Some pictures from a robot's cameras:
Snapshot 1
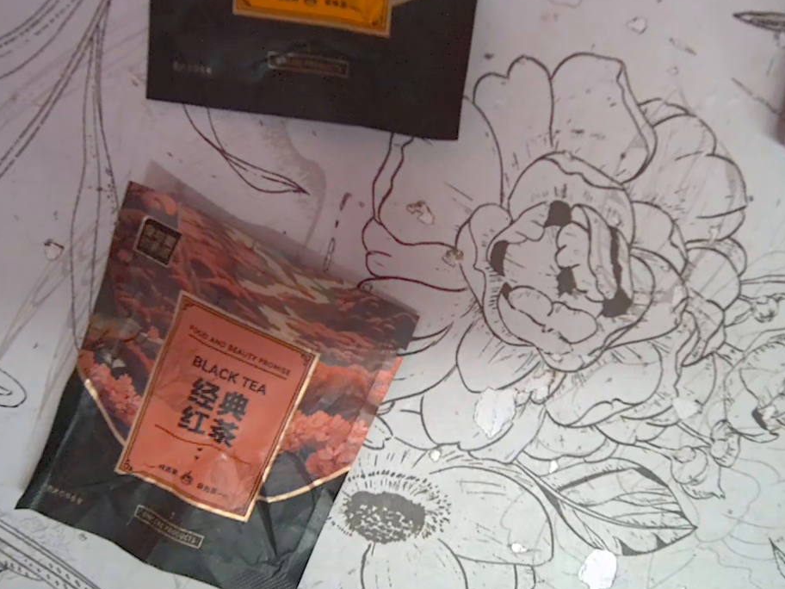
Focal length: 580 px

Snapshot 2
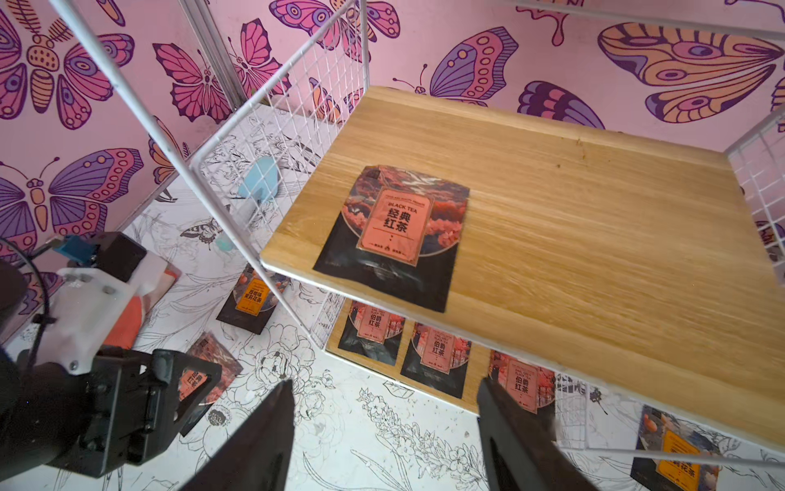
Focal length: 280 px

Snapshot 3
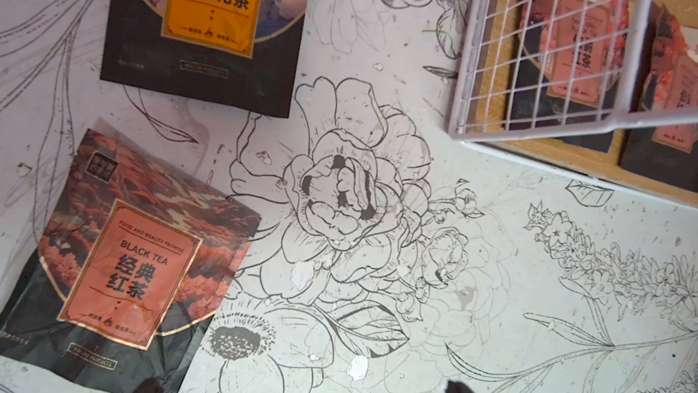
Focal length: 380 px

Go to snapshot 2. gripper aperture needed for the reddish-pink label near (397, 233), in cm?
3.8
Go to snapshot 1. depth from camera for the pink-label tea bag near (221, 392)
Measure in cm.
15.0
